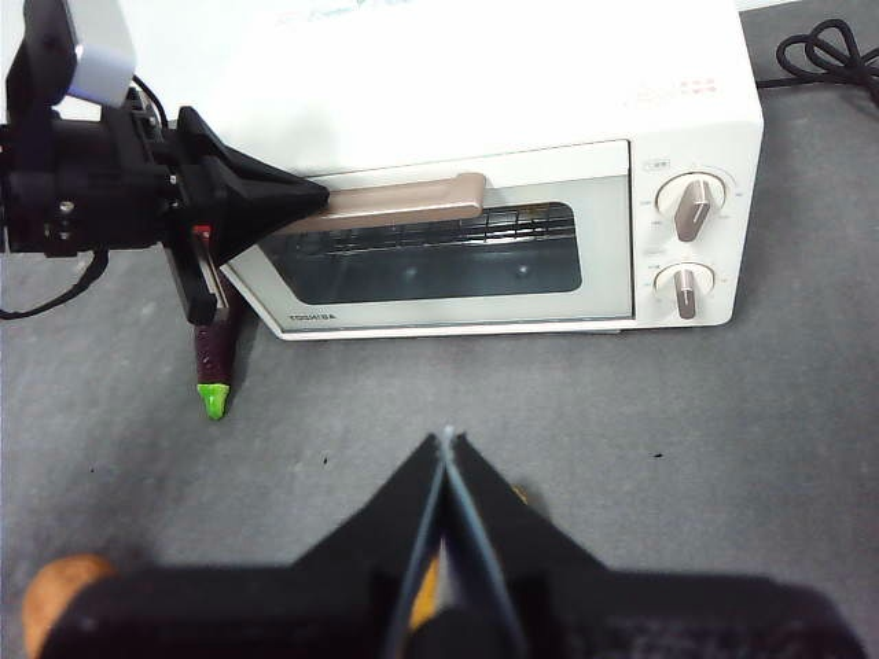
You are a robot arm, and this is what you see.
With only leftward moves allowed in the camera's view, which of the potato or the handle should be moved to close the gap between them?
1) the handle 2) the potato
1
If y counts upward from the bottom of the image, does min(y of the handle, y of the potato) equal the y of the handle?
1) no 2) yes
1
Which would survive longer if the image were gradually cropped from the right: the handle or the potato?
1) the potato 2) the handle
1
